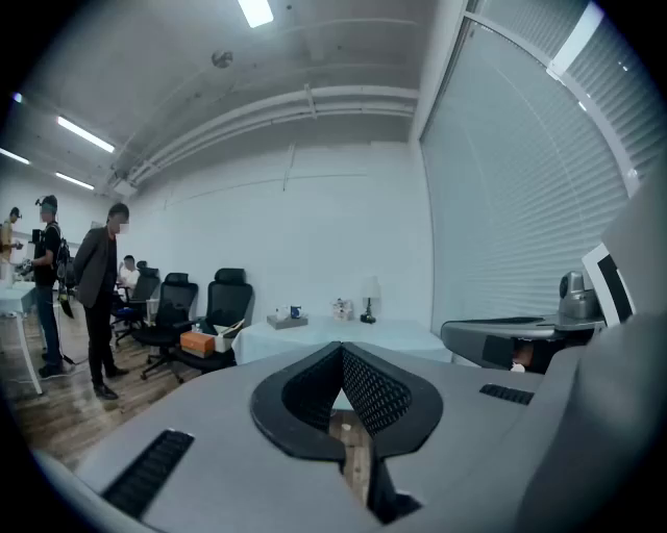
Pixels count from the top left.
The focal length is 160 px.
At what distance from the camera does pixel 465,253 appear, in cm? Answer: ~70.0 centimetres.
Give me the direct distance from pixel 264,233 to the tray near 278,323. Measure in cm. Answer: ~95.5 centimetres.
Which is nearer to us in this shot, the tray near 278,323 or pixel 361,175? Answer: The tray near 278,323.
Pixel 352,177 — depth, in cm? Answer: ~144.6 centimetres.
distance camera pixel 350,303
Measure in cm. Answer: ~123.0 centimetres.
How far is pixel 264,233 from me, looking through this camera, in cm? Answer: ~148.5 centimetres.
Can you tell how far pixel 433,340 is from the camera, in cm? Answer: ~78.6 centimetres.
